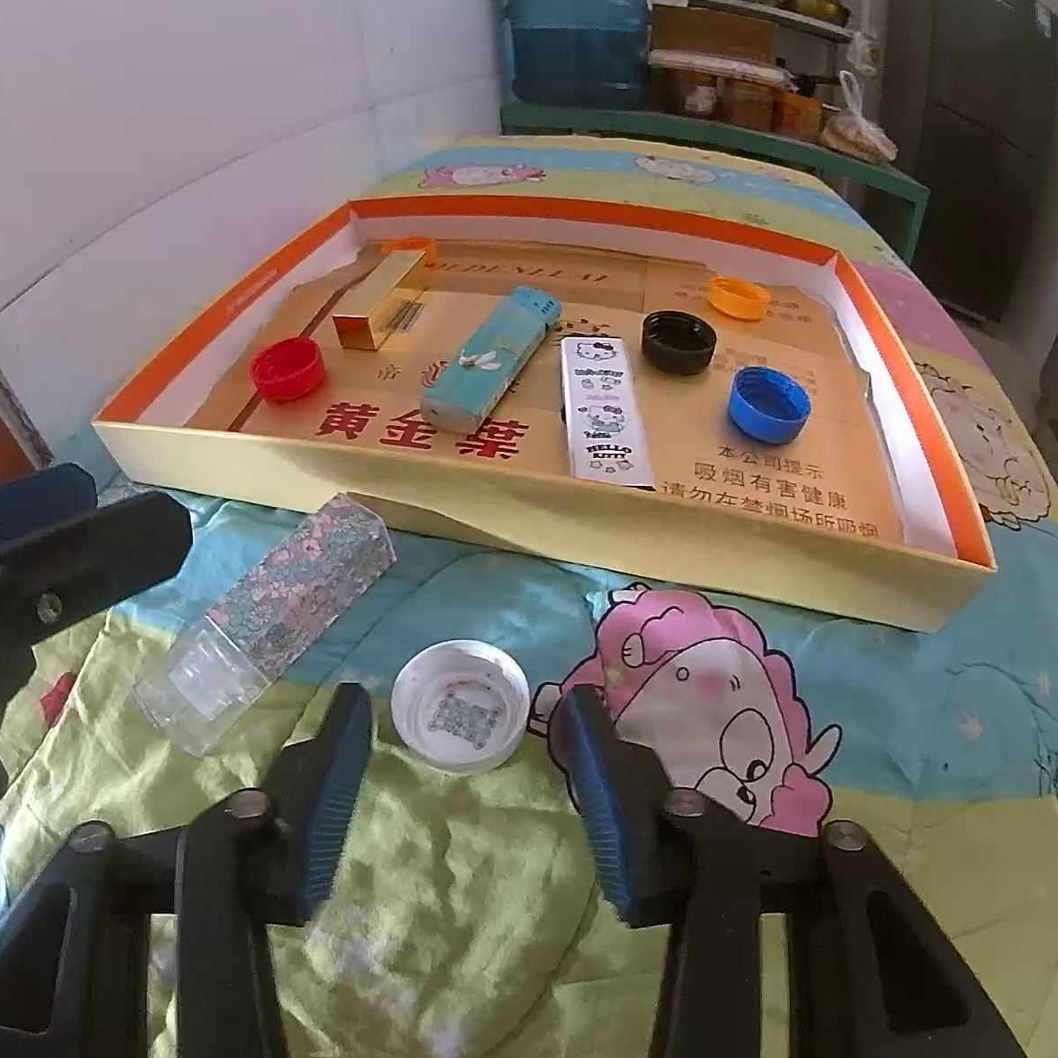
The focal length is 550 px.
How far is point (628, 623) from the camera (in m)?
0.138
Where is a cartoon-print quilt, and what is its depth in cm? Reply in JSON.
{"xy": [469, 964], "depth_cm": 9.2}
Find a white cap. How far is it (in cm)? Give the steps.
Position in the image: (459, 699)
Opposite edges: (391, 706), (528, 706)
Span in the image = 528 − 391 = 137 px
True span ≈ 3.1 cm
Depth = focal length × true span ÷ span in the image = 550 × 3.1 ÷ 137 = 12.4 cm
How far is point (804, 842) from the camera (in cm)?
6.8
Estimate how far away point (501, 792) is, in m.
0.116
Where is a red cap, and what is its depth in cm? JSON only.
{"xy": [291, 369], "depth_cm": 21.4}
